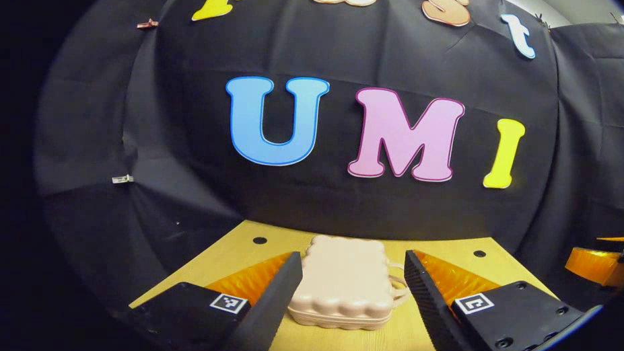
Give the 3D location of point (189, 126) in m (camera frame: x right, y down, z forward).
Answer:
(-0.477, -0.190, 0.709)

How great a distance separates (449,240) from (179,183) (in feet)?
3.66

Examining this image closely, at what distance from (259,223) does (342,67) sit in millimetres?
747

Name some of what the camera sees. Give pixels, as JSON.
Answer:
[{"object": "suitcase", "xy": [342, 287]}]

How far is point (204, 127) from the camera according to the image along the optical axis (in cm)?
69.8

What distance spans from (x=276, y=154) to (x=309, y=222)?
310 millimetres

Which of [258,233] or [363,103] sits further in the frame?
[258,233]

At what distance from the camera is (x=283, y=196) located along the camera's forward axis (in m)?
0.75

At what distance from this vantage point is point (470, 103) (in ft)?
1.68

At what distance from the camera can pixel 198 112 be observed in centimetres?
68.3

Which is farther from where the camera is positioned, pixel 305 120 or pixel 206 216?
pixel 206 216

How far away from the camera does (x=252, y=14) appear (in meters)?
0.53

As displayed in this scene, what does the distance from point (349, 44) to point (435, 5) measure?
36.1cm

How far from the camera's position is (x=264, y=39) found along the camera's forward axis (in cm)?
55.7

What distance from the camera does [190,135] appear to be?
720 mm

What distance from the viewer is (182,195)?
0.72 metres

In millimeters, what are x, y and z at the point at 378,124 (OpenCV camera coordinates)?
(194, -170, 596)
